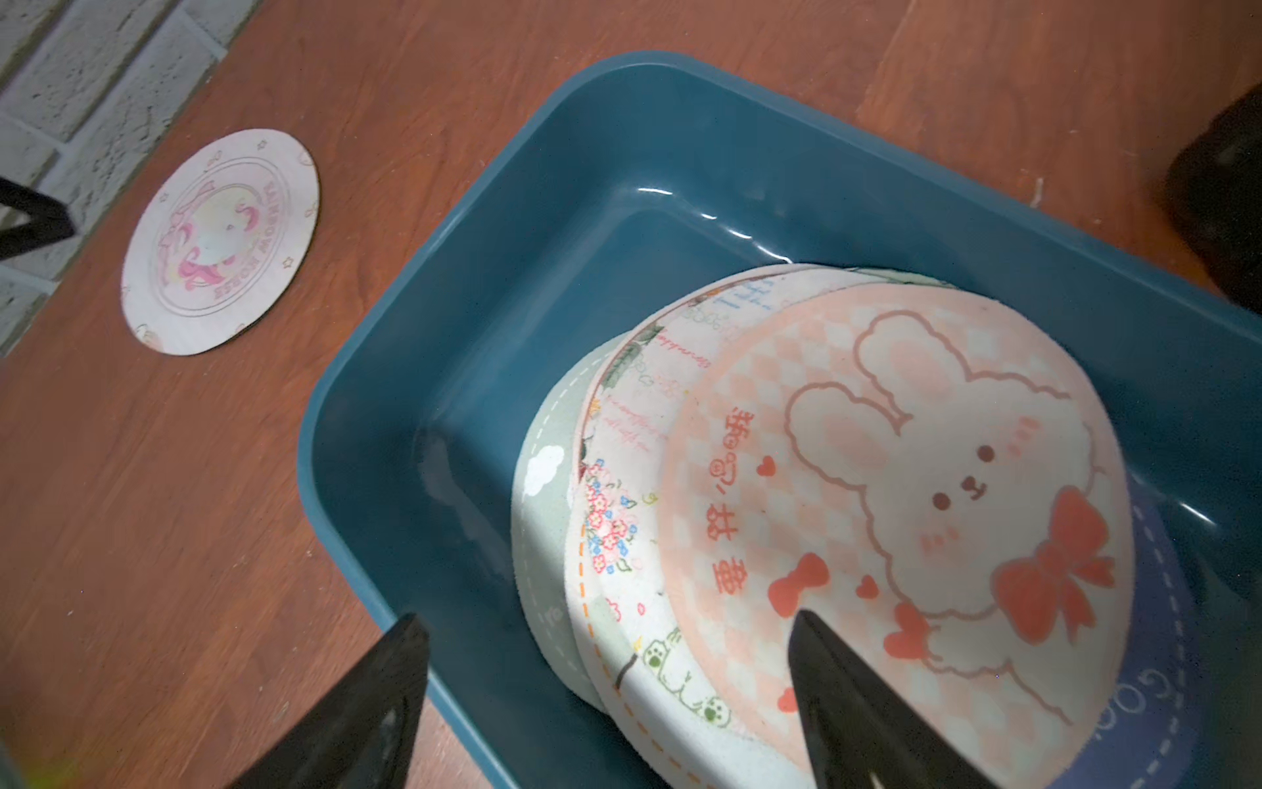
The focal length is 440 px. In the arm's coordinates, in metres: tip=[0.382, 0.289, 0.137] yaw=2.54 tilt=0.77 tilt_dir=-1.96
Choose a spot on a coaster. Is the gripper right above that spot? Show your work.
Coaster: at (225, 228)
Where the gripper would land: (658, 589)
Offset right in the picture ≈ -0.313 m
Offset up in the picture ≈ 0.214 m
Picture right, in the arm's axes = (cos(yaw), sin(yaw)) = (cos(2.54), sin(2.54)) = (-0.824, 0.566)
Picture up, in the arm's axes = (-sin(yaw), cos(yaw)) = (-0.566, -0.824)
Move = offset right × picture right + offset up × picture up = -0.313 × (-0.824, 0.566) + 0.214 × (-0.566, -0.824) = (0.137, -0.353) m
New position = tip + move = (0.382, 0.289) + (0.137, -0.353) = (0.519, -0.064) m
Length of the move = √(0.137² + (-0.353)²) = 0.379 m
Lined up (within 0.02 m)? 0.379 ≥ 0.02, so no
